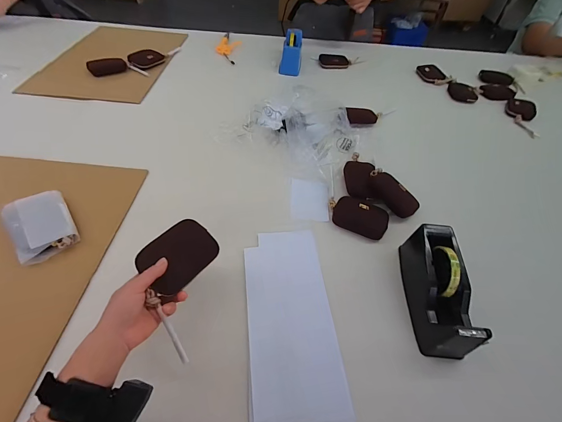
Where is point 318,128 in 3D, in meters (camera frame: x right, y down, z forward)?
(0.101, -0.222, 0.756)

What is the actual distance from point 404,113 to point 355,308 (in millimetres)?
594

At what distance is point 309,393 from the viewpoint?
39.4cm

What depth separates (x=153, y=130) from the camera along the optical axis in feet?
2.390

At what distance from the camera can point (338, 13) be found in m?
1.066

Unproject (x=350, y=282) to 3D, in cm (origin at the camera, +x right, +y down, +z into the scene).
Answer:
(15.2, 15.6, 60.8)

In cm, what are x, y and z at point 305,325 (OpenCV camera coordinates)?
(3.9, 18.2, 44.4)

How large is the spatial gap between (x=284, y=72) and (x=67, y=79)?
0.678 meters

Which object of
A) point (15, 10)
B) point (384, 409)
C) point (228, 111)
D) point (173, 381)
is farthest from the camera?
point (15, 10)

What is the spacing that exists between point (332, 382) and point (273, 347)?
9.8 centimetres

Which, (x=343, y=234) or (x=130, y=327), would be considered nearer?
(x=130, y=327)

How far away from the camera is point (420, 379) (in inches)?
20.48

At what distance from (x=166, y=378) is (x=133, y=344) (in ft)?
0.298

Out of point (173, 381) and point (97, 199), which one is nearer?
point (173, 381)

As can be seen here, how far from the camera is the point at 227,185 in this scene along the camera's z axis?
2.404 ft

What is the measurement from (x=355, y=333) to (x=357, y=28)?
112.7 centimetres

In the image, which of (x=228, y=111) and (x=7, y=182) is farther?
(x=228, y=111)

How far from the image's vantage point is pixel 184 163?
72.3 cm

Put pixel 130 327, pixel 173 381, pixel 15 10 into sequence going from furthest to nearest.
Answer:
pixel 15 10 > pixel 173 381 > pixel 130 327

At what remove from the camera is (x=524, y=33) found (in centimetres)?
120.3

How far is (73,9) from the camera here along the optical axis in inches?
48.11

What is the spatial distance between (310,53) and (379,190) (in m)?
0.752

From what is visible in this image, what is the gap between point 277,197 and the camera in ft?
2.334
